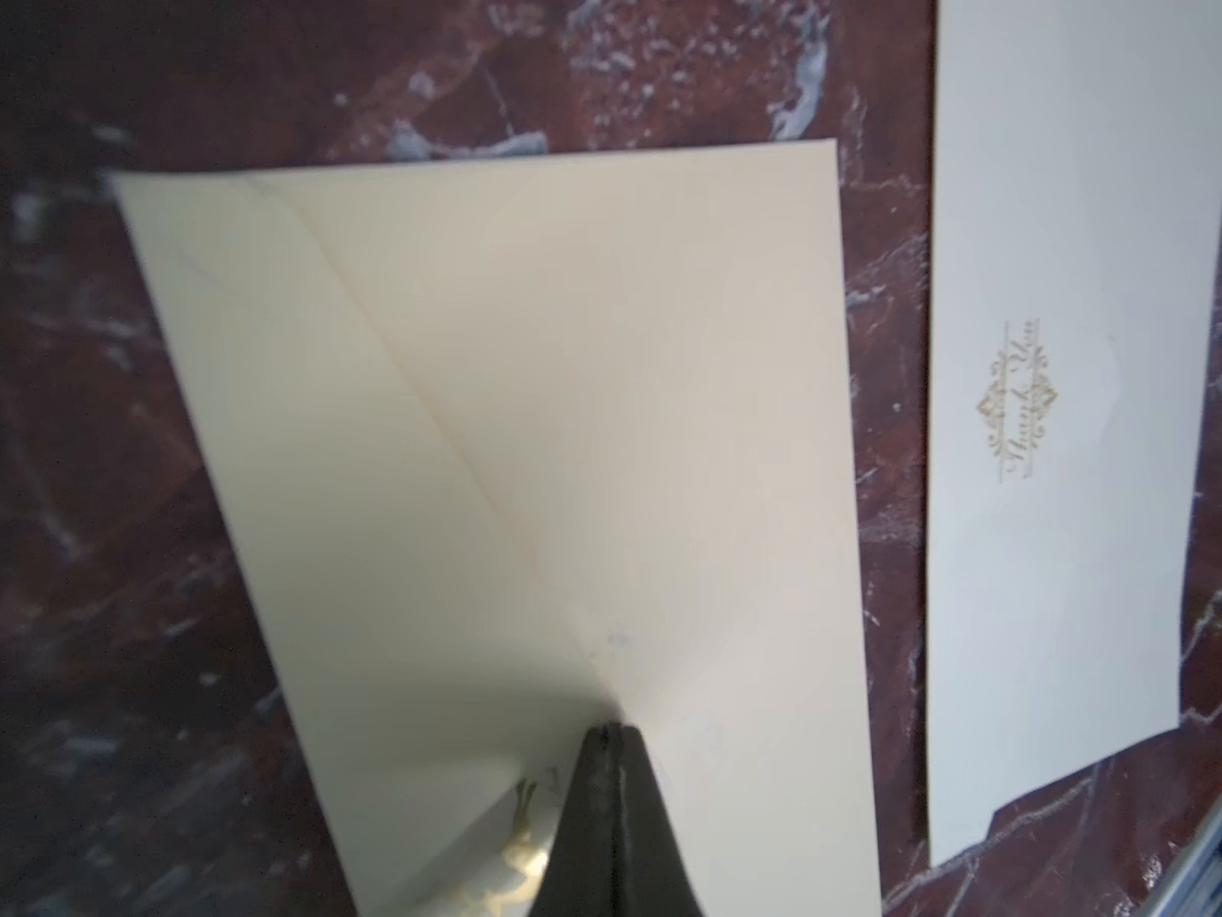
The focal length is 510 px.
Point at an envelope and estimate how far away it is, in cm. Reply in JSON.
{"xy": [512, 371], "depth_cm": 8.2}
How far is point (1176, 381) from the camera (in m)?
0.147
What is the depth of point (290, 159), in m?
0.069
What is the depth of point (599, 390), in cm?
8.8
